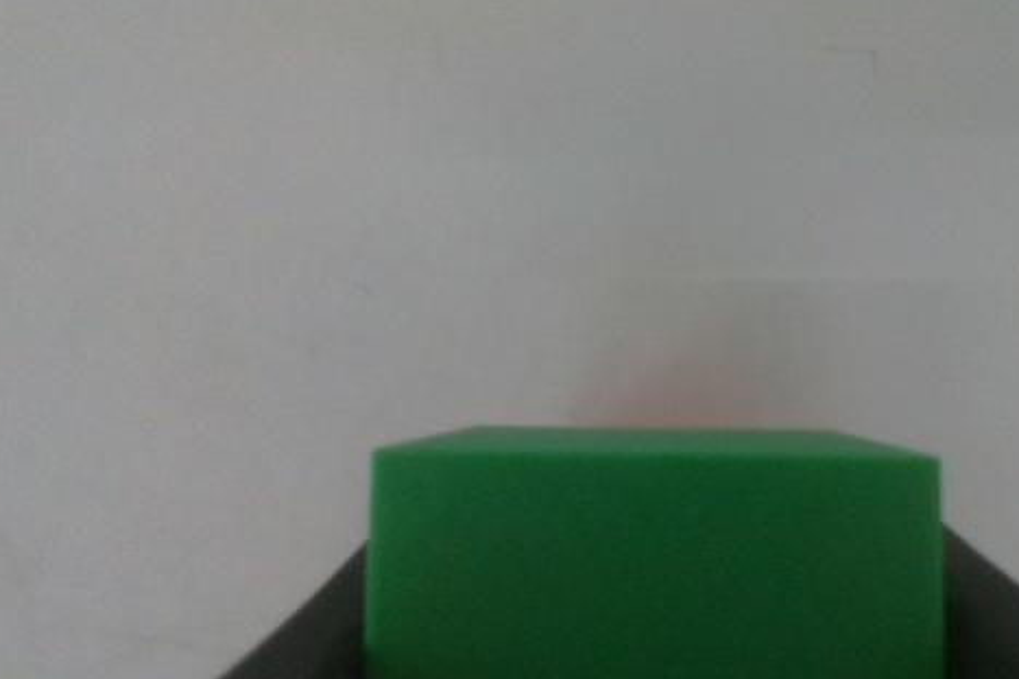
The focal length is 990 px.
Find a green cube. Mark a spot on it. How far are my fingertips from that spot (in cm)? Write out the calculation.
Where the fingertips would meet: pixel (660, 596), depth ≈ 11.9 cm
Green cube: pixel (636, 579), depth ≈ 9.4 cm
Forward = object depth − fingertip depth = 9.4 − 11.9 = -2.5 cm
Right of the fingertips ≈ -0.3 cm
Down from the fingertips ≈ -0.8 cm
Straight-line distance = √(forward² + right² + down²) = √((-2.5)² + (-0.3)² + (-0.8)²) = 2.6 cm
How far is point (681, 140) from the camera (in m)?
0.254
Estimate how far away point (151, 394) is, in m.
0.233
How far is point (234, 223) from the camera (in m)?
0.242
